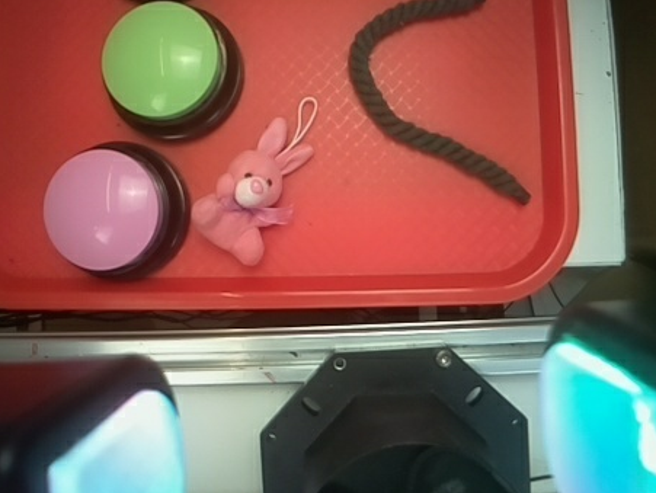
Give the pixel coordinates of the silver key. I don't see the silver key anywhere in the frame.
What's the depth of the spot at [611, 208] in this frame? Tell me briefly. 0.306 m from the camera.
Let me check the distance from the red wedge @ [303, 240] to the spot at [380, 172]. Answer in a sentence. I can't see the red wedge here.
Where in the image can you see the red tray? [498, 252]
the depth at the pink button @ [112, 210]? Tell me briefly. 0.278 m.
